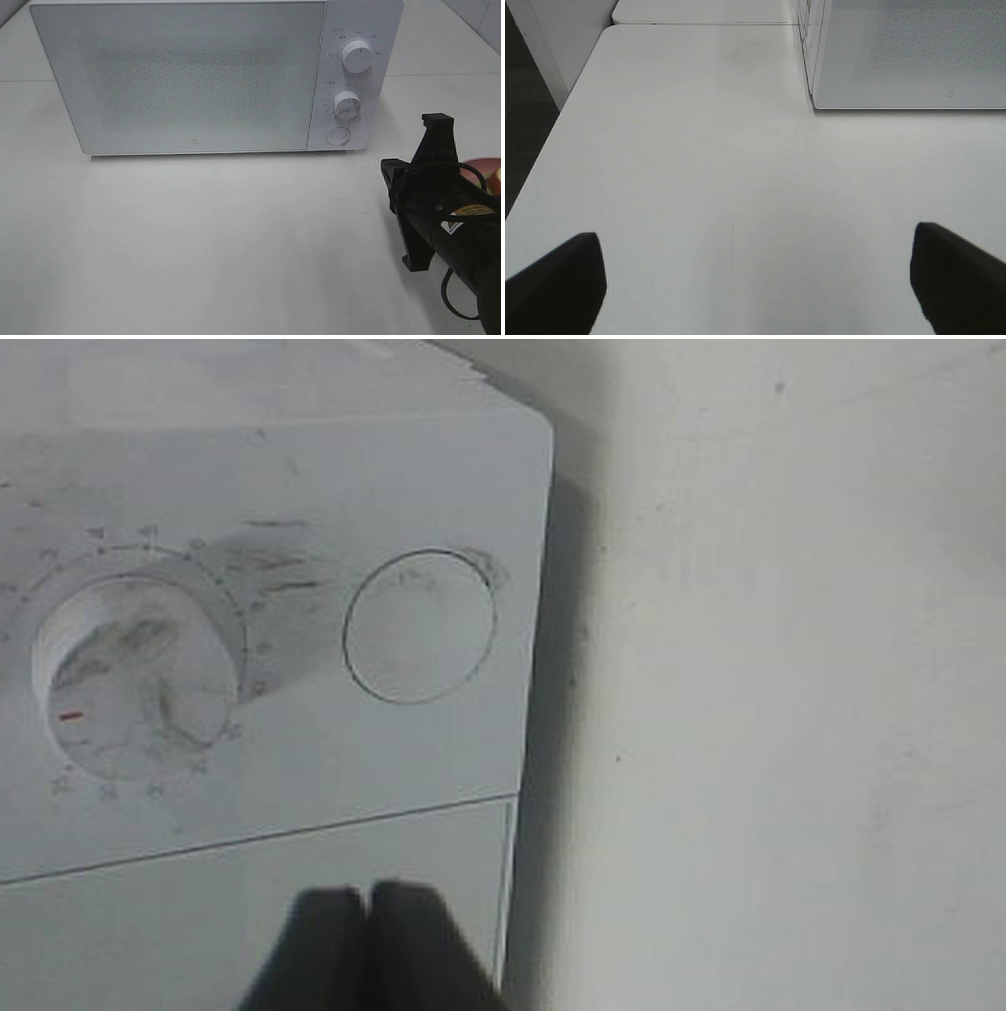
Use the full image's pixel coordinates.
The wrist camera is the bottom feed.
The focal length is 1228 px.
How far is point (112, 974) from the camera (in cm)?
27.2
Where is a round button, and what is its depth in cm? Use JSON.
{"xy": [423, 628], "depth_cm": 26.5}
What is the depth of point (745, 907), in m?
0.241
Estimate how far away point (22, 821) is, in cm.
25.0
